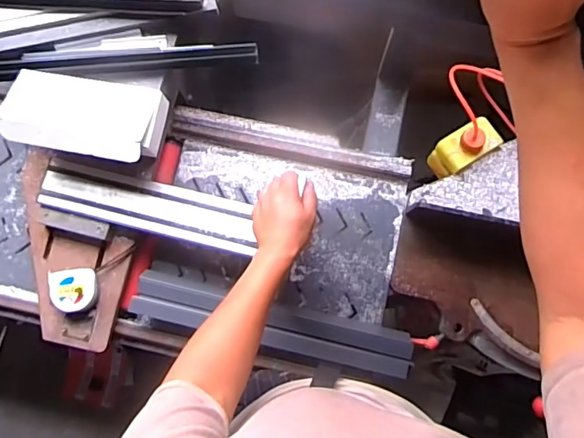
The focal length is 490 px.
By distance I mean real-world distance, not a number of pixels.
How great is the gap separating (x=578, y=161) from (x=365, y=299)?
500 mm

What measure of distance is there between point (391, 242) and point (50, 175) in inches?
22.30

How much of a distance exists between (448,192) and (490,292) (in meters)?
0.178

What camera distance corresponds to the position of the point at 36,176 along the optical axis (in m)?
0.817

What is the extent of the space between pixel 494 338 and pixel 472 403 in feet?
1.407

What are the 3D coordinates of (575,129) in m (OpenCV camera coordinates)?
(0.203, -0.064, 0.351)

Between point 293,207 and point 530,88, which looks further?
point 293,207

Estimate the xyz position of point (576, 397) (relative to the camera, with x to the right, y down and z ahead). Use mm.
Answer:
(189, 118, 325)

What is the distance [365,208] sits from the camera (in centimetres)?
84.0

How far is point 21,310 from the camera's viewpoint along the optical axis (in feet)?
2.724

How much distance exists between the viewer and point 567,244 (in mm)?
358

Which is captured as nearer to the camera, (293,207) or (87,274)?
(293,207)

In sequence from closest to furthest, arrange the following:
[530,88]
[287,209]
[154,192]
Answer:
[530,88]
[287,209]
[154,192]

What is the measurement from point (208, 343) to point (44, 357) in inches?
48.17

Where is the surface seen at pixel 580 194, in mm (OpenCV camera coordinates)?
(208, -18, 353)

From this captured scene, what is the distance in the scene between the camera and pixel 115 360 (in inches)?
57.35

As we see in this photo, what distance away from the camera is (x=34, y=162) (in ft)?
2.707

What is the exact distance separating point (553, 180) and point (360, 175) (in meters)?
0.498

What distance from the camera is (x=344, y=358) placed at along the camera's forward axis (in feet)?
2.538

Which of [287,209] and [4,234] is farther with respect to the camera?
[4,234]

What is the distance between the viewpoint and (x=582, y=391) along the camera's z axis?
32.4cm

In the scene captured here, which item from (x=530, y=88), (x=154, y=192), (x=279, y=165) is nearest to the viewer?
(x=530, y=88)

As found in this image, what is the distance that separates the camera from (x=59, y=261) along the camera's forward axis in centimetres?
81.3
